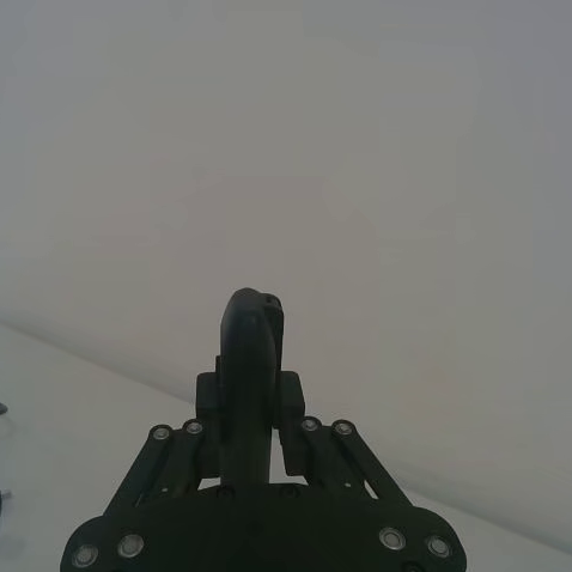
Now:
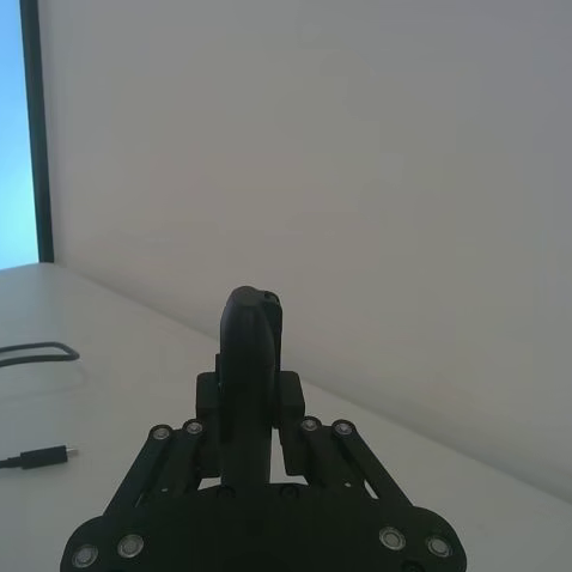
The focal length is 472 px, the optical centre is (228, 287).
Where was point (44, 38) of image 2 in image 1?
out of view
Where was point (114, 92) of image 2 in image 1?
[29, 153]
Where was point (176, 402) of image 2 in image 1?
[99, 445]
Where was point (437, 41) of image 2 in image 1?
[306, 138]
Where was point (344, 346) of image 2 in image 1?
hidden
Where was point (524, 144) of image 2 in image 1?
[373, 221]
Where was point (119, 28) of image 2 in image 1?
[33, 95]
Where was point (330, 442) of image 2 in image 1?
on the gripper
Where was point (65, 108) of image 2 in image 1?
out of view
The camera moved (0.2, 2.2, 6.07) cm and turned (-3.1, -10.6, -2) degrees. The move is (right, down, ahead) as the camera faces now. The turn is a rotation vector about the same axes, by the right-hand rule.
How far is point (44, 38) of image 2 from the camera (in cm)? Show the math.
Same point in image 1: out of view, so can't triangulate
Depth by eye: about 62.6 cm
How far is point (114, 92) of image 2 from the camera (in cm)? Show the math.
Same point in image 1: (29, 153)
Lens distortion: small
With the camera's turn undone = (29, 153) rotated by (3.1, 10.6, 2) degrees = (128, 128)
Disparity in y = 128 - 92 = 36 px
Pixels from centre = 128 - 287 = -159 px
Depth = (focal length * move down - pixels from centre * move ahead) / disparity = (472 * 2.2 - (-159) * 6.07) / 36 = (1038.4 - (-965.13)) / 36 = 2003.53 / 36 = 55.7 cm
